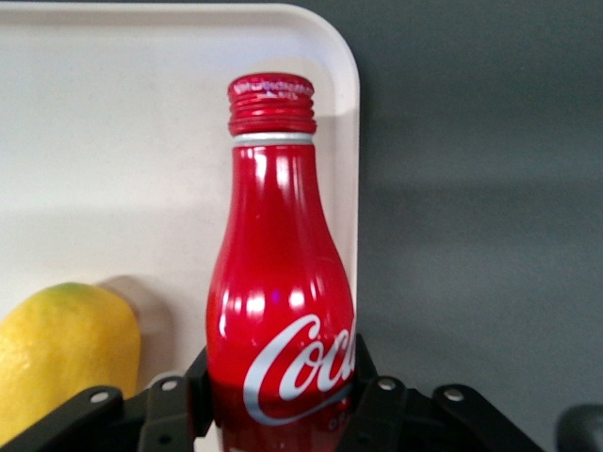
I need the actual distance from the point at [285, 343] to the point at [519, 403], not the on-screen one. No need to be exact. 16 cm.
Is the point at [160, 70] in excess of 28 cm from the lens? No.
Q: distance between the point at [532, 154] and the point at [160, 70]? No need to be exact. 18 cm.
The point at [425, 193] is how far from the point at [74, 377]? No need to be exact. 17 cm.
